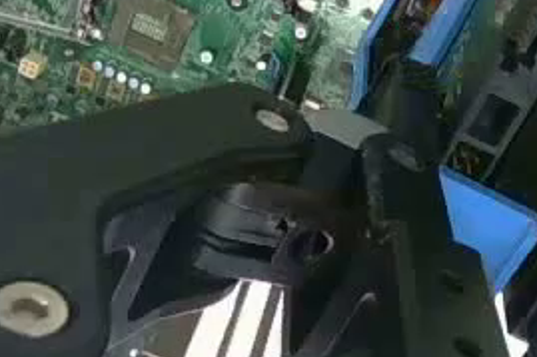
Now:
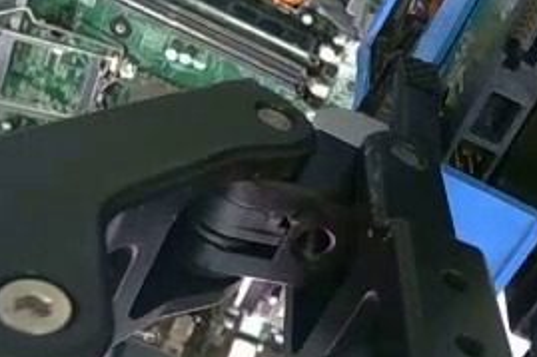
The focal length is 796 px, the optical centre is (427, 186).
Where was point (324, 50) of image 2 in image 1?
out of view
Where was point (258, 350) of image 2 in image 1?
hidden
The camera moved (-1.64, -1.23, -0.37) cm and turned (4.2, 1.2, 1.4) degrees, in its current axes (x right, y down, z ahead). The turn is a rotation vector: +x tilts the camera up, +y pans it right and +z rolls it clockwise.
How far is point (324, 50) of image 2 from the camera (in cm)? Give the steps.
In image 1: out of view, so can't triangulate
Depth ≈ 41.4 cm
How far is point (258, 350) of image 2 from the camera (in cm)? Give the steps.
In image 1: hidden, so can't triangulate
Depth ≈ 52.3 cm
